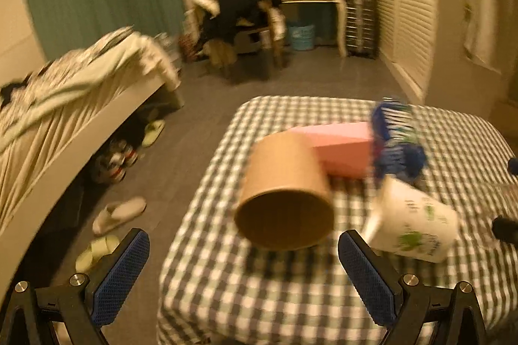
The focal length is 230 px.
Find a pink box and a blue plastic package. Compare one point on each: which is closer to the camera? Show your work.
Pink box: at (341, 149), depth ≈ 23.2 cm
Blue plastic package: at (394, 137), depth ≈ 21.0 cm
Compare the depths: 21.0 < 23.2
Answer: blue plastic package
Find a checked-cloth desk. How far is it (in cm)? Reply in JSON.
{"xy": [251, 302], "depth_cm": 17.6}
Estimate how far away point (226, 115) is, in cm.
142.7
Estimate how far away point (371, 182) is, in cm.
25.0
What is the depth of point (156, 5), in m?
2.492
